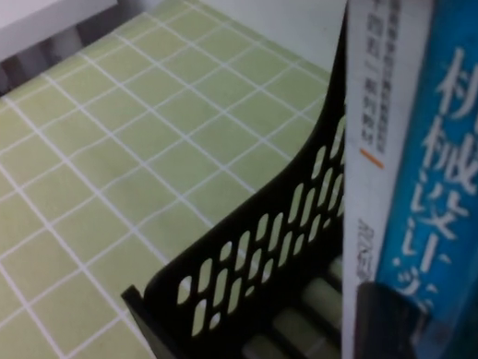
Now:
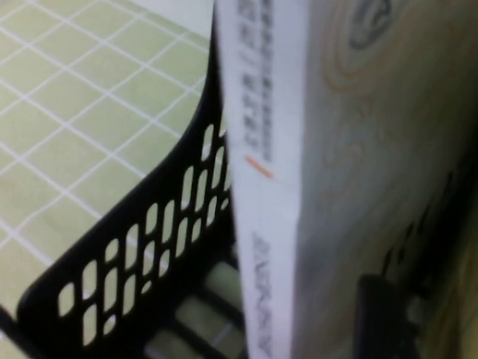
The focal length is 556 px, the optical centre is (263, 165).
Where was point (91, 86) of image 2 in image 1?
[210, 104]
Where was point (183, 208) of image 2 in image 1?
[289, 221]
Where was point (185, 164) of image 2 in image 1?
[297, 181]
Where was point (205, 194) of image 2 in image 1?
[310, 211]
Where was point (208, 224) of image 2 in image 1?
[309, 241]
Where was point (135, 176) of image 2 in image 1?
[244, 190]
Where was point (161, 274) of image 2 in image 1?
[263, 281]
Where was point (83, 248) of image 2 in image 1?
[203, 245]
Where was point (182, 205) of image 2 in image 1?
[289, 218]
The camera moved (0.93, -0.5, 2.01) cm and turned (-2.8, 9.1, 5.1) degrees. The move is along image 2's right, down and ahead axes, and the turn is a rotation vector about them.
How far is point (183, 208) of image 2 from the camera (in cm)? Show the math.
In image 1: (289, 221)
Lens distortion: small
With the camera's turn undone = (289, 221) rotated by (2.8, -9.1, -5.1) degrees = (204, 195)
Shift in x = 204 - 183 = 21 px
Pixels from centre = 204 - 263 = -59 px
Depth = (focal length × move right - pixels from centre × move ahead) / shift = (556 × 0.93 - (-59) × 2.01) / 21 = (517.08 - (-118.59)) / 21 = 635.67 / 21 = 30.3 cm
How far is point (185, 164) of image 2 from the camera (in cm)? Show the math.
In image 1: (297, 181)
Lens distortion: small
With the camera's turn undone = (297, 181) rotated by (2.8, -9.1, -5.1) degrees = (209, 155)
Shift in x = 209 - 185 = 24 px
Pixels from centre = 209 - 263 = -54 px
Depth = (focal length × move right - pixels from centre × move ahead) / shift = (556 × 0.93 - (-54) × 2.01) / 24 = (517.08 - (-108.54)) / 24 = 625.62 / 24 = 26.1 cm
